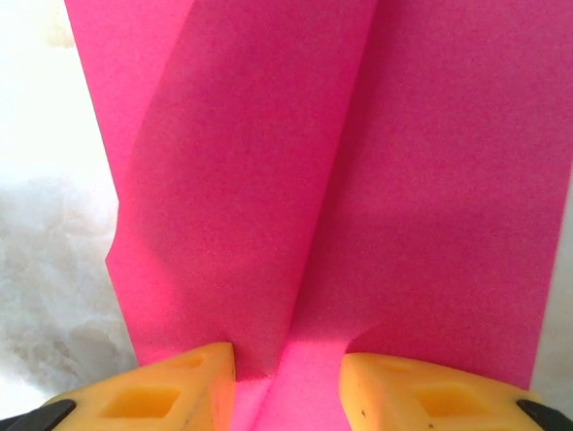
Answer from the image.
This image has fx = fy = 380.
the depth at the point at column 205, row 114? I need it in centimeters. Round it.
7 centimeters
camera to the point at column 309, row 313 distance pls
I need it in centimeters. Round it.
8 centimeters
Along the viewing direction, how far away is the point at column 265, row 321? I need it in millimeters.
85 millimeters
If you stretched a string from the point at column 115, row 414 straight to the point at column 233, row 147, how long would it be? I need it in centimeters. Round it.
5 centimeters
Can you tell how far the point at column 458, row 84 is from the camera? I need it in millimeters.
55 millimeters
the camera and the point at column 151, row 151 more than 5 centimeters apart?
yes
